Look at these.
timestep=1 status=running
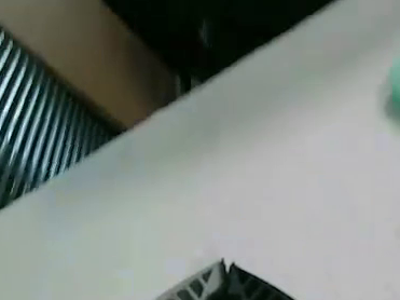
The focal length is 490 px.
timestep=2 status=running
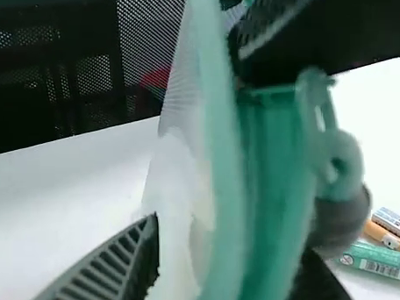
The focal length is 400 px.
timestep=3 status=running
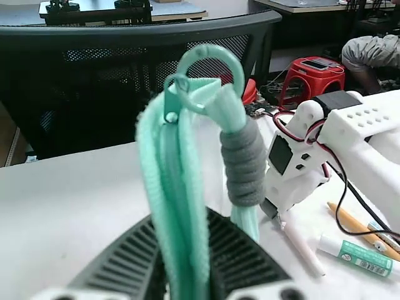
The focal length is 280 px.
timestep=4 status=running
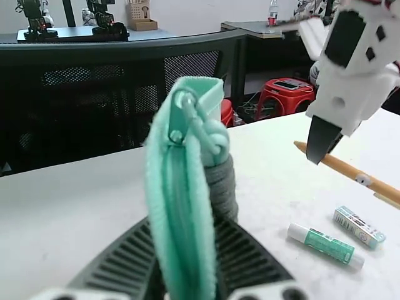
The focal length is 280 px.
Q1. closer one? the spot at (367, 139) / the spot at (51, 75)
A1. The spot at (51, 75).

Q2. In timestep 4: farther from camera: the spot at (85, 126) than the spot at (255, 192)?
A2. Yes.

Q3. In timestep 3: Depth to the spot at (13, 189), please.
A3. Roughly 37.6 cm.

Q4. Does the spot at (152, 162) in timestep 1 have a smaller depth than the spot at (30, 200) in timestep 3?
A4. No.

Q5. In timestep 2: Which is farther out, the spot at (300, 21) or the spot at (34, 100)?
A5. The spot at (34, 100).

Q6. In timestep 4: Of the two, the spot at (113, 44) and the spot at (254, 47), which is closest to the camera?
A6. The spot at (113, 44).

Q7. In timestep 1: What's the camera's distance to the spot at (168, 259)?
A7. Roughly 36.3 cm.

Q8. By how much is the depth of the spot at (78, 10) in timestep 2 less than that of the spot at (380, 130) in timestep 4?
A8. 16.3 cm.

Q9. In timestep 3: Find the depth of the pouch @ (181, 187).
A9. Roughly 9.6 cm.

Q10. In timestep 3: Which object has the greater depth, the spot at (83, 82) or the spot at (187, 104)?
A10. The spot at (83, 82).

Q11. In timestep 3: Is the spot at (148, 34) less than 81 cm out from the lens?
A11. Yes.

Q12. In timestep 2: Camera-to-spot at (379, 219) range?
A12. Roughly 36.0 cm.

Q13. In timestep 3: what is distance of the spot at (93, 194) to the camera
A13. Roughly 36.2 cm.

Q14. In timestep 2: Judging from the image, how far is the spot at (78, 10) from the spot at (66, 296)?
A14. Roughly 42.2 cm.

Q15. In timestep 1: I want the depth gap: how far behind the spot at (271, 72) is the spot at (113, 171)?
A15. Roughly 7.2 cm.

